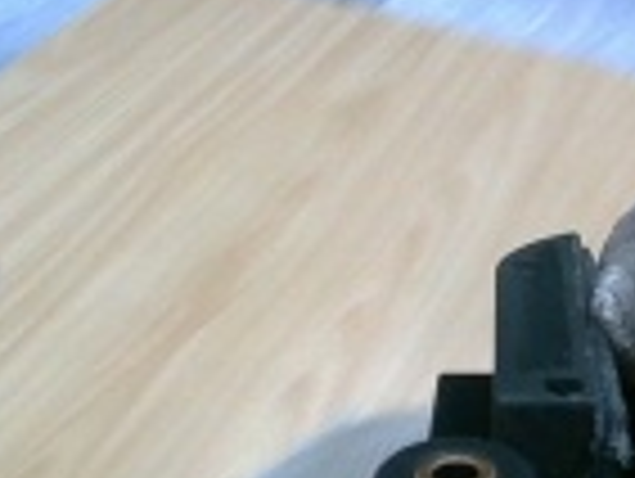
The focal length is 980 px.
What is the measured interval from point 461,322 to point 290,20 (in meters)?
0.228

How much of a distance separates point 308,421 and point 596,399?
272 millimetres

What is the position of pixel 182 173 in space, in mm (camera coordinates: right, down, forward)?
(-57, -28, 454)

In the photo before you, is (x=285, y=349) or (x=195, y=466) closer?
(x=195, y=466)

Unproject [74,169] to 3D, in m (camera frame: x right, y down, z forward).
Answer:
(-0.105, -0.030, 0.467)

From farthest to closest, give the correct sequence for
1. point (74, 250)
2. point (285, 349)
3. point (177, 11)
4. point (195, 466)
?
point (177, 11), point (74, 250), point (285, 349), point (195, 466)

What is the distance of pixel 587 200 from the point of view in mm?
399

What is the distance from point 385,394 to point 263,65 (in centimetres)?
21.5

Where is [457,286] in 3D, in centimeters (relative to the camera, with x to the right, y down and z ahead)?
(5.5, 1.8, 37.8)

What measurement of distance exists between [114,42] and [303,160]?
0.486ft

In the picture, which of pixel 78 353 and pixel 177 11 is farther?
pixel 177 11

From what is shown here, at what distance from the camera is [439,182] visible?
0.422 m

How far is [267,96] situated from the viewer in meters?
0.484

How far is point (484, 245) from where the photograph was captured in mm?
390

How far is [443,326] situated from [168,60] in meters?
0.228

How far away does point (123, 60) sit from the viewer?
1.721 ft

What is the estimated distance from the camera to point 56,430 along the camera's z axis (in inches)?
14.24

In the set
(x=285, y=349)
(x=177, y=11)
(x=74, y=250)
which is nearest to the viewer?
(x=285, y=349)

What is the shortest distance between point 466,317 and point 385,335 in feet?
0.102

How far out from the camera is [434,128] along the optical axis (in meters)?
0.449

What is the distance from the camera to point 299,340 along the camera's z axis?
1.221 feet

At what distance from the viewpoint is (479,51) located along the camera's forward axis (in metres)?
0.484
